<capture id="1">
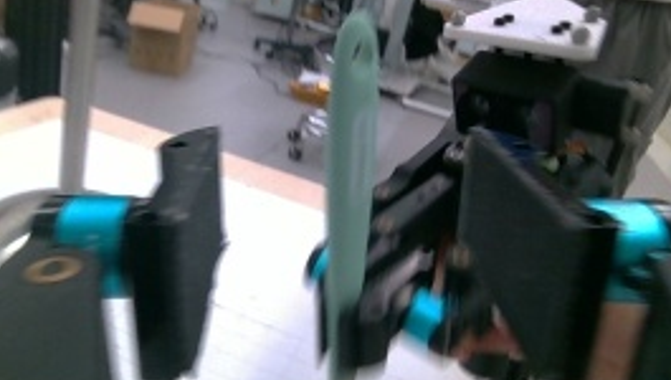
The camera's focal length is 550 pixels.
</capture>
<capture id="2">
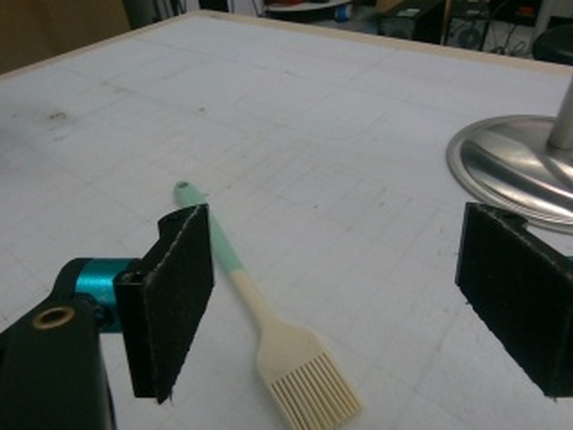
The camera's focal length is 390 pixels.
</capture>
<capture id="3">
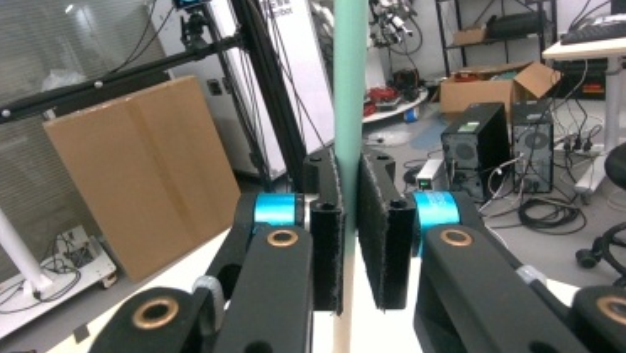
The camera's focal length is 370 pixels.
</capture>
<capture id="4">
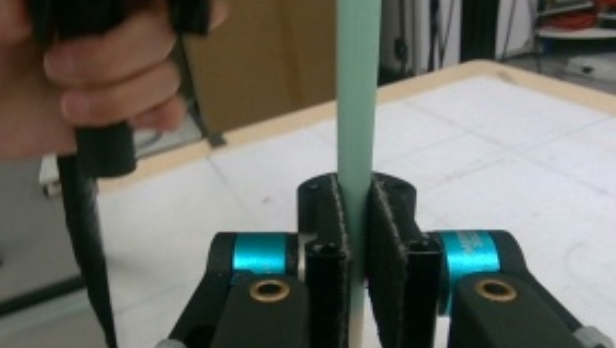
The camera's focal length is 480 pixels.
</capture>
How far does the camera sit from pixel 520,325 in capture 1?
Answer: ~86 mm
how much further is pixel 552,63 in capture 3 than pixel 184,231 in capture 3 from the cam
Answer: ~464 mm
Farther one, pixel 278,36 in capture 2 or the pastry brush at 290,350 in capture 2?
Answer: pixel 278,36 in capture 2
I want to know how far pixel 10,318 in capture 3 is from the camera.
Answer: ~1725 mm
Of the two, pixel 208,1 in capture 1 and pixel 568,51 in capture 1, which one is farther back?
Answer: pixel 208,1 in capture 1
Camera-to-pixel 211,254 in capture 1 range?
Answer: ~91 mm
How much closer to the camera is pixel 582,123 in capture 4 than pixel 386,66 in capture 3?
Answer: 3022 mm
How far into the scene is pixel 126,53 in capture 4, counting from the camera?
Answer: ~199 mm
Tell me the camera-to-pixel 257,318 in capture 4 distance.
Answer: ~64 mm
